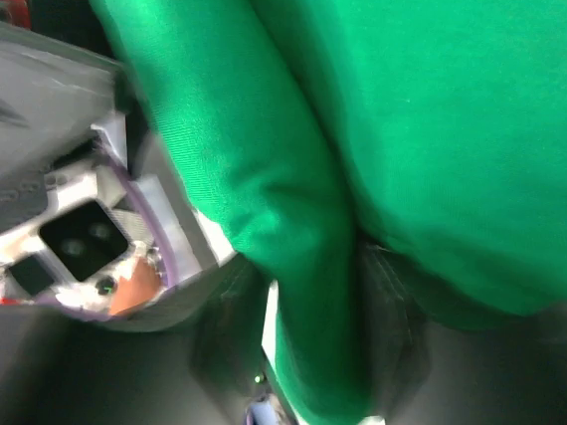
Operator: Which direction, left or right, aligns the end effector with the t-shirt near x=477, y=97?
Robot: right
